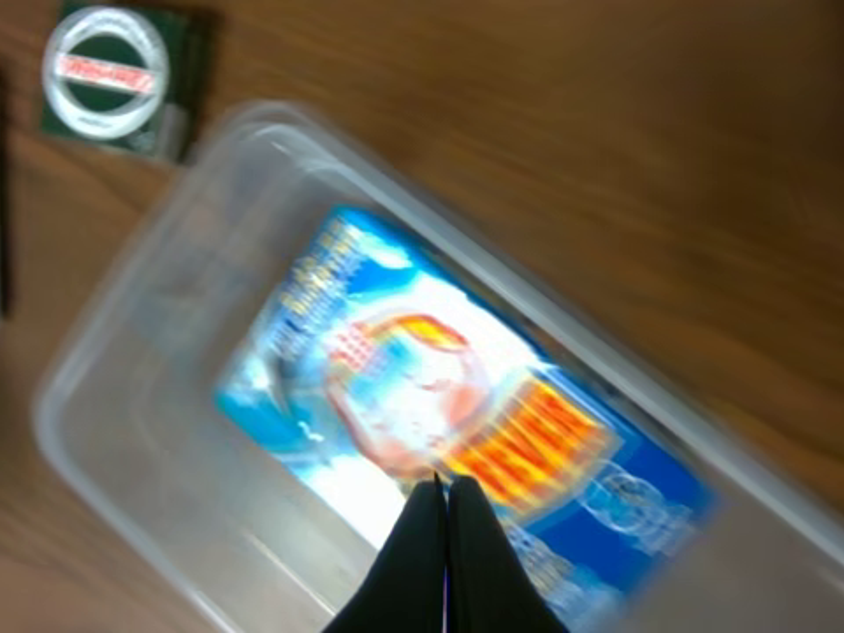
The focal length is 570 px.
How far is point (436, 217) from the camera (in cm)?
24.8
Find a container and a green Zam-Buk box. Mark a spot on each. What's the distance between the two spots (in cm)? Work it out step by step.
Container: pixel (776, 572), depth ~ 22.9 cm
Green Zam-Buk box: pixel (123, 55), depth ~ 24.1 cm
Offset in the image plane ~ 34.6 cm
Depth offset = 24.1 - 22.9 = 1.2 cm
Distance = sqrt(offset in the image plane**2 + depth offset**2) = sqrt(34.6**2 + 1.2**2) = 34.6 cm
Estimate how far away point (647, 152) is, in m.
0.232
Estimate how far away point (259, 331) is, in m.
0.228
